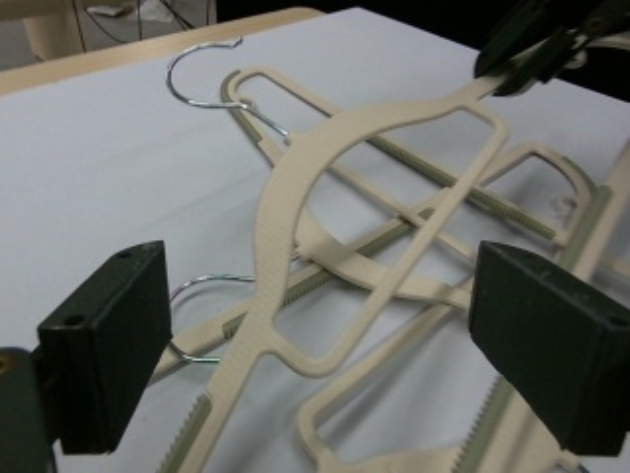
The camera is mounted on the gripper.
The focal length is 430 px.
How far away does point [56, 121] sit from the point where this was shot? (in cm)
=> 29.4
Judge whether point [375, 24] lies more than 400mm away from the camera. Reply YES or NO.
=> YES
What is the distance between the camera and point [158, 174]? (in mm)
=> 263
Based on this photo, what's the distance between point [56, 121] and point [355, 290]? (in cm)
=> 24.7
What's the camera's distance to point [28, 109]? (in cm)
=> 30.2
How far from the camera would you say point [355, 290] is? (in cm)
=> 21.5
